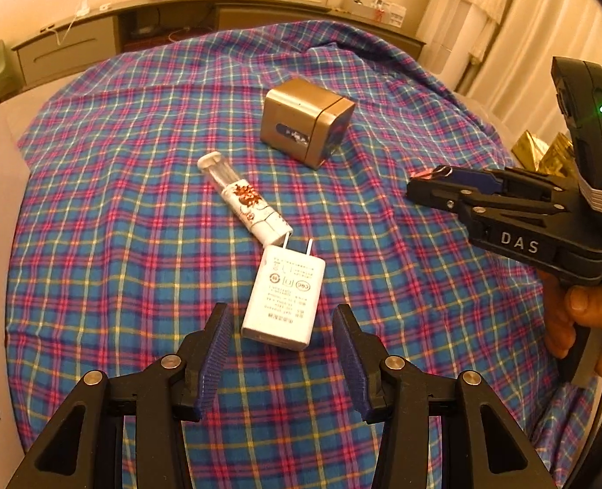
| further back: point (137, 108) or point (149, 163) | point (137, 108) |
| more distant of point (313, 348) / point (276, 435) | point (313, 348) |
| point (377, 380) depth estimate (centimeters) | 7.2 |
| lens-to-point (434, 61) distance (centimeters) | 123.4 |
